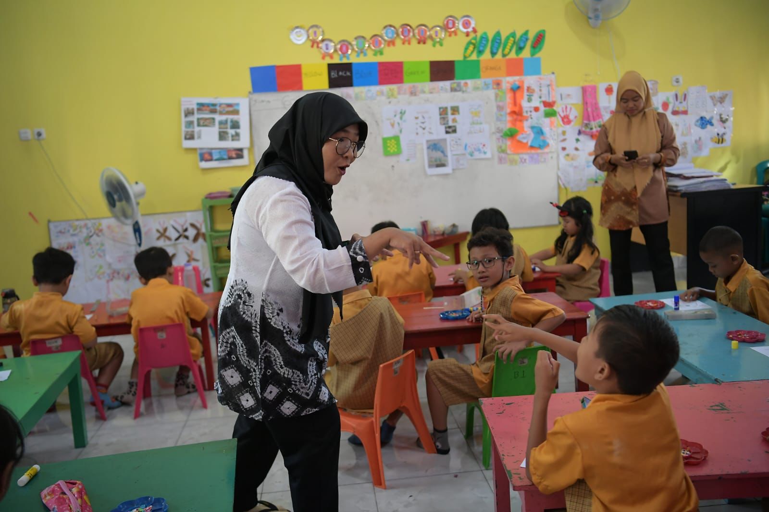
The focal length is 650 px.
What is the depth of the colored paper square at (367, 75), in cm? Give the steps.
Endpoints: (352, 74), (378, 74)
Real size ≈ 23.5 cm
Size in the image = 378 − 352 = 26 px
Distance from the camera = focal length × real size ÷ size in the image = 650 × 23.5 ÷ 26 = 587.5 cm
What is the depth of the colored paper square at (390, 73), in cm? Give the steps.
Endpoints: (378, 73), (403, 73)
Real size ≈ 22.8 cm
Size in the image = 403 − 378 = 25 px
Distance from the camera = focal length × real size ÷ size in the image = 650 × 22.8 ÷ 25 = 592.8 cm
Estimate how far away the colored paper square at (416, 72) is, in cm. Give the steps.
Endpoints: (403, 72), (429, 72)
Real size ≈ 24.3 cm
Size in the image = 429 − 403 = 26 px
Distance from the camera = focal length × real size ÷ size in the image = 650 × 24.3 ÷ 26 = 607.5 cm
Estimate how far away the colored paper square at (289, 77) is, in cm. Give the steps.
Endpoints: (289, 64), (289, 91)
Real size ≈ 23.6 cm
Size in the image = 91 − 64 = 27 px
Distance from the camera = focal length × real size ÷ size in the image = 650 × 23.6 ÷ 27 = 568.1 cm
